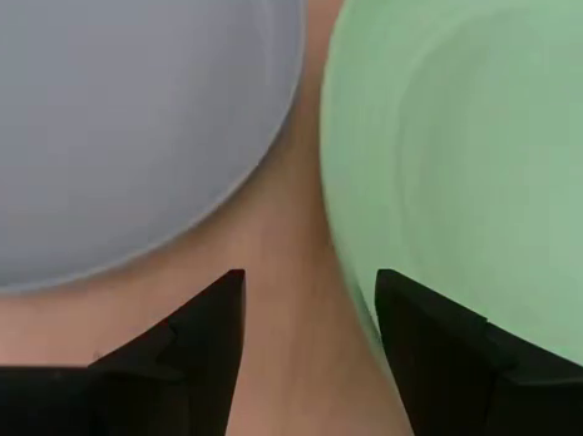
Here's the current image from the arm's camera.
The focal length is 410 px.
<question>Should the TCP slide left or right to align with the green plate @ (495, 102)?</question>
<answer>The answer is right.</answer>
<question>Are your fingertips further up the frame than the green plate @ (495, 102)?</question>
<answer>No.</answer>
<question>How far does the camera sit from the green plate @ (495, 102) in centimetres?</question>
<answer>15.9 cm, roughly.</answer>
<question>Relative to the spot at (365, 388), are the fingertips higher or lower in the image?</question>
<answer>The fingertips are higher in the image.</answer>
